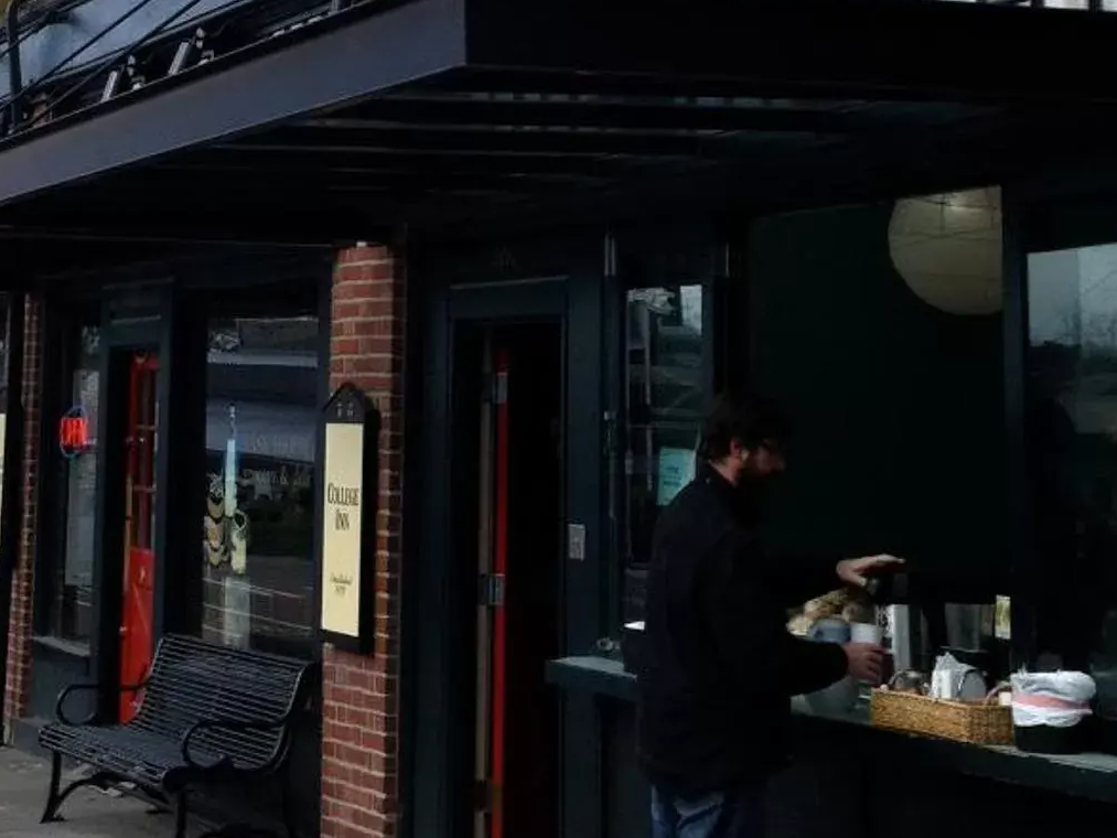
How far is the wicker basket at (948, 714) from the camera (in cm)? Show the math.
Edge pixels: (868, 710), (1012, 723)
Actual size ≈ 37.7 cm
Apparent size = √((1012 − 868)² + (723 − 710)²) = 145 px
Focal length ≈ 2620 px
Depth = focal length × actual size ÷ apparent size = 2620 × 37.7 ÷ 145 = 681.2 cm
